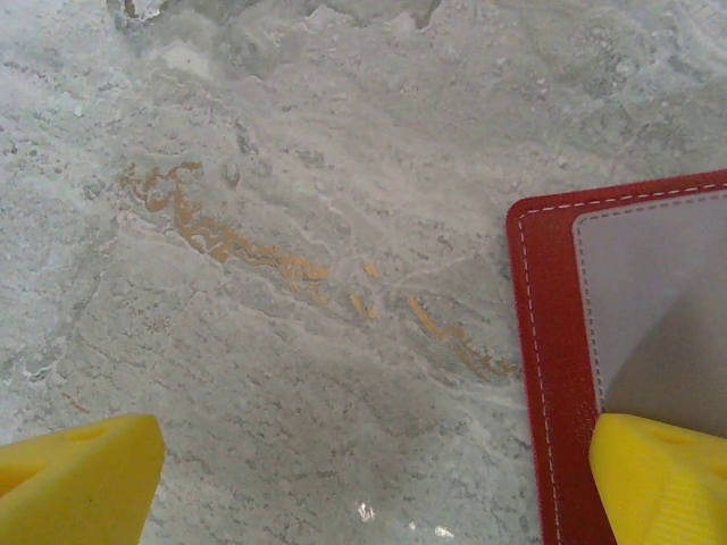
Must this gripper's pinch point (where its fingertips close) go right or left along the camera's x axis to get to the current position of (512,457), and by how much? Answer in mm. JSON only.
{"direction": "right", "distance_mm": 32}

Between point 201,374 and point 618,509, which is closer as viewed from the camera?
point 618,509

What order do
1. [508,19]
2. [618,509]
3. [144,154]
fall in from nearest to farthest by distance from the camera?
[618,509] → [508,19] → [144,154]

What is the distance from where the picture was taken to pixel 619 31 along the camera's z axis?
100 mm

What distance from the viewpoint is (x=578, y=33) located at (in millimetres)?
102

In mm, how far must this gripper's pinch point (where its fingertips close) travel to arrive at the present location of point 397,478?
21

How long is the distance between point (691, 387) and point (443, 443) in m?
0.054

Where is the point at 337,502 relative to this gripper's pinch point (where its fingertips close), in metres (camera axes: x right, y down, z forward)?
(-0.009, 0.022, 0.018)

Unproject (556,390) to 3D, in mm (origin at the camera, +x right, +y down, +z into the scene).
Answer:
(41, 26, 98)

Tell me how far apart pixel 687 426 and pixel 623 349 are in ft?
0.063

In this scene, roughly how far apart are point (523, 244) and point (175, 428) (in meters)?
0.104

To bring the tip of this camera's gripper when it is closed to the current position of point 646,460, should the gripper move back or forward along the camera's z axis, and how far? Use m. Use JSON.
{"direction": "back", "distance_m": 0.018}

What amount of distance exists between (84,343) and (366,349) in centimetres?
8.8

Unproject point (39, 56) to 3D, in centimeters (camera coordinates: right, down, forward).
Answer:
(-10.7, -7.0, 14.3)

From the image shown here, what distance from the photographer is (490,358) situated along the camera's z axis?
10.3 cm

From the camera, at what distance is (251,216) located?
0.396 feet

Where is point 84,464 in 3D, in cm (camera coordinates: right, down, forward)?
(-4.6, 3.1, 7.1)

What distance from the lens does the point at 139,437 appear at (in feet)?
0.282

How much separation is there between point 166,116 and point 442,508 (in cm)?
12.9

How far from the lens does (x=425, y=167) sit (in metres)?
0.109

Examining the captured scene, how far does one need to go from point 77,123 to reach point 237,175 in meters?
0.060

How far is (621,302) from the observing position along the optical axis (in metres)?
0.096

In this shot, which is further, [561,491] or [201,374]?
[201,374]

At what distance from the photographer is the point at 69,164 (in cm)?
13.8

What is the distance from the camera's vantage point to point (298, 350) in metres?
0.115

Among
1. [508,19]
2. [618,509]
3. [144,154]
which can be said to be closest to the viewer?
[618,509]
